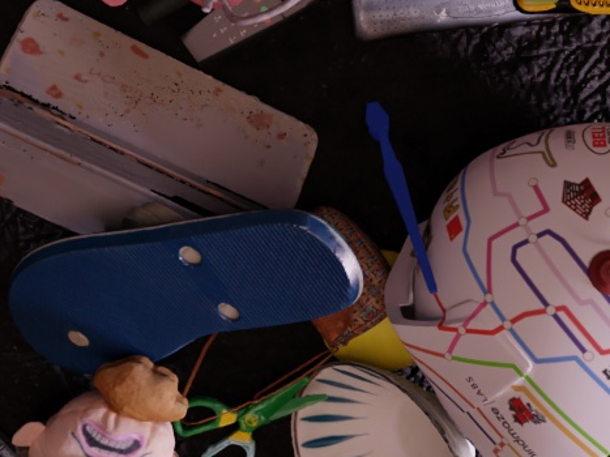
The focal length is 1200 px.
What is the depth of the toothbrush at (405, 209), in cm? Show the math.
Edges: (374, 101), (430, 293)
Actual size parallel to the image plane: about 13.2 cm
Apparent size = sqrt((430 - 374)^2 + (293 - 101)^2) = 200 px
Depth = focal length * actual size / apparent size = 1200 * 13.2 / 200 = 79.2 cm
